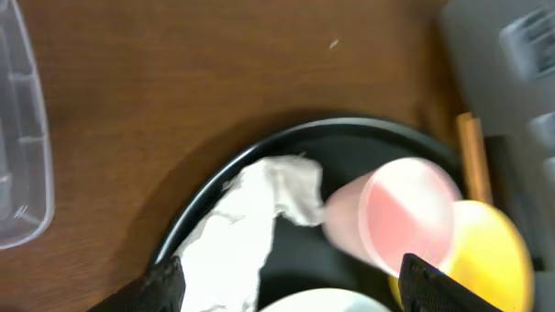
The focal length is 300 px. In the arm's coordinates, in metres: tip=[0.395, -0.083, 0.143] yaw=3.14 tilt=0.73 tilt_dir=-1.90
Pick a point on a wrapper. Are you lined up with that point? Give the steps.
Wrapper: pixel (240, 240)
Spot straight below the gripper: (243, 250)
Offset right in the image ≈ -0.002 m
Offset up in the image ≈ 0.007 m
Image right, in the arm's axes = (cos(yaw), sin(yaw)) = (cos(3.14), sin(3.14)) = (-1.000, 0.002)
Image up, in the arm's axes = (-sin(yaw), cos(yaw)) = (-0.002, -1.000)
Move = offset right × image right + offset up × image up = -0.002 × (-1.000, 0.002) + 0.007 × (-0.002, -1.000) = (0.002, -0.007) m
New position = tip + move = (0.395, -0.083) + (0.002, -0.007) = (0.397, -0.090) m
Distance to move = √(0.002² + (-0.007)²) = 0.007 m
Lined up (within 0.02 m)? 0.007 < 0.02, so yes
